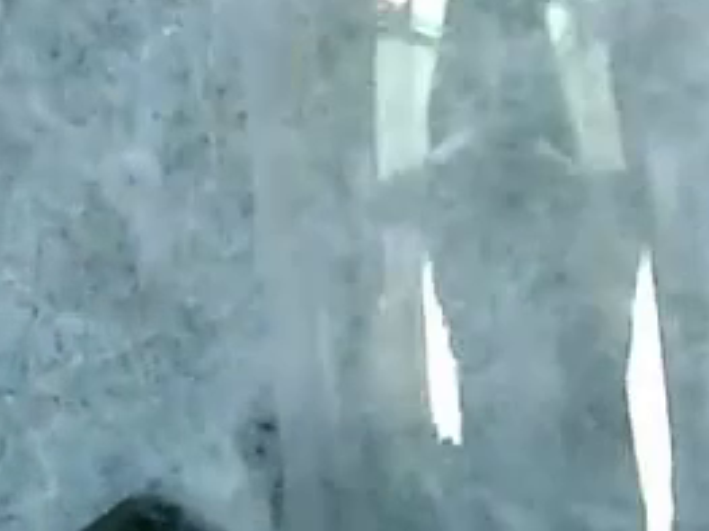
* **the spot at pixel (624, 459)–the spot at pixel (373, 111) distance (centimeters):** 4.0
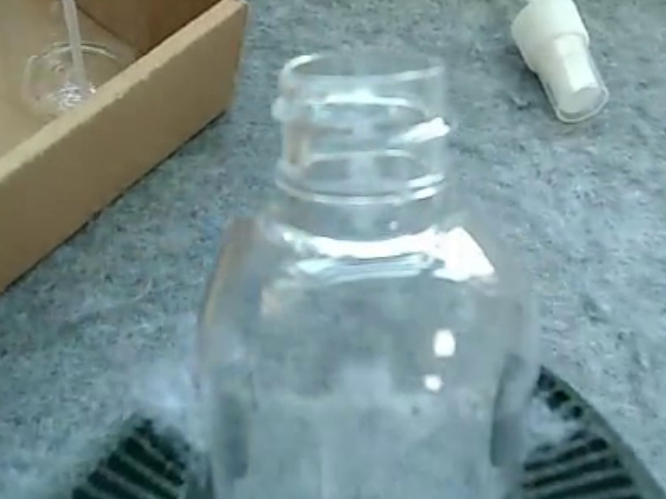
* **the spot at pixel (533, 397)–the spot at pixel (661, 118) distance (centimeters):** 19.7
